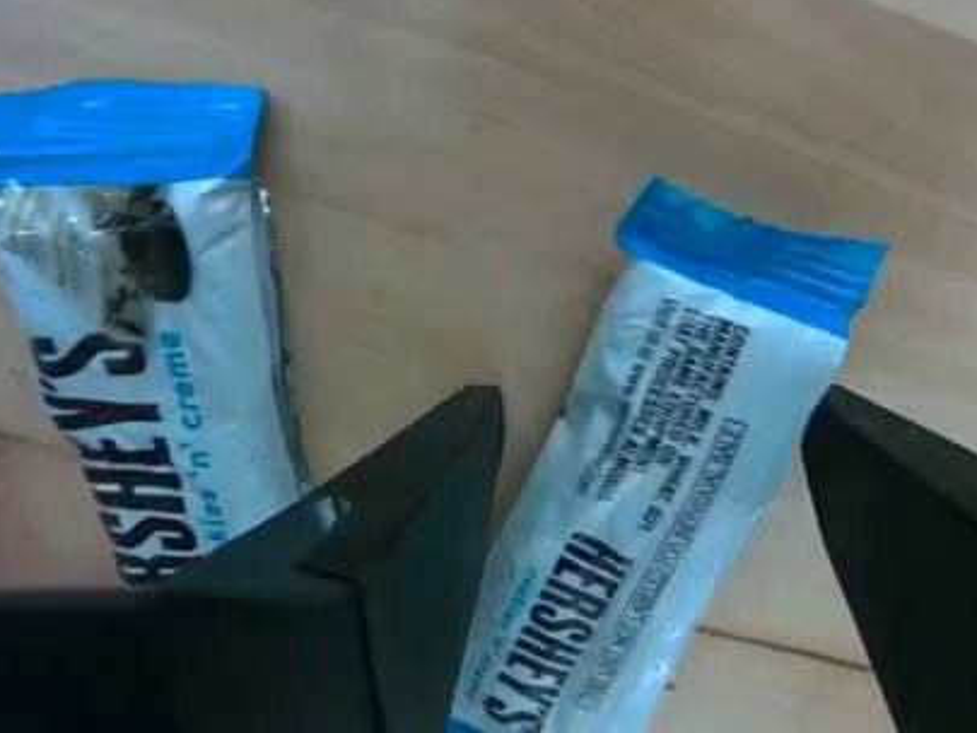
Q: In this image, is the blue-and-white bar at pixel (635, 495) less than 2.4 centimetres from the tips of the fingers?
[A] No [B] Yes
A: B
